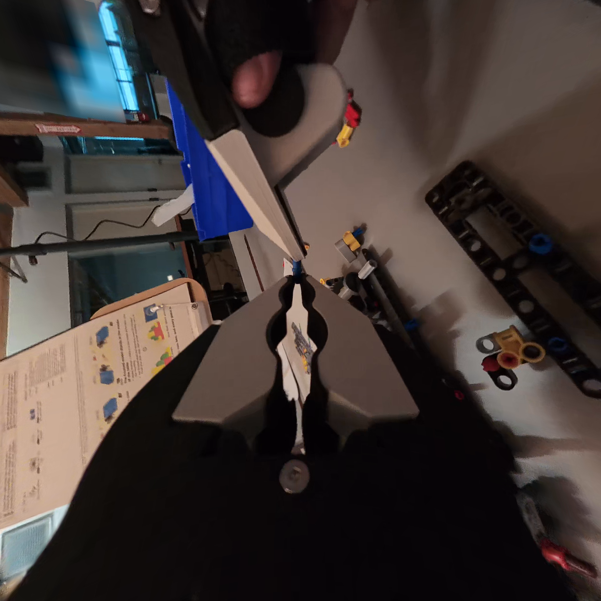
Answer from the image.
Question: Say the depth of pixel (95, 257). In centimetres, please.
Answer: It's roughly 395.2 centimetres from the lens.

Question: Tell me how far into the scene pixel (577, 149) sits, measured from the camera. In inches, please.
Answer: 3.5 inches.

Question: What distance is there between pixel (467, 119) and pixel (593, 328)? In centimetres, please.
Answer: Close to 10.3 centimetres.

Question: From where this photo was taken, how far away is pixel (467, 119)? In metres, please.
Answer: About 0.118 metres from the camera.

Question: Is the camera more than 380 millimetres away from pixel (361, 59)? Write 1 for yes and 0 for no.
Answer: 0

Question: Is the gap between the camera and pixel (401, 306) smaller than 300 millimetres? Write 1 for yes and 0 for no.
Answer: 1

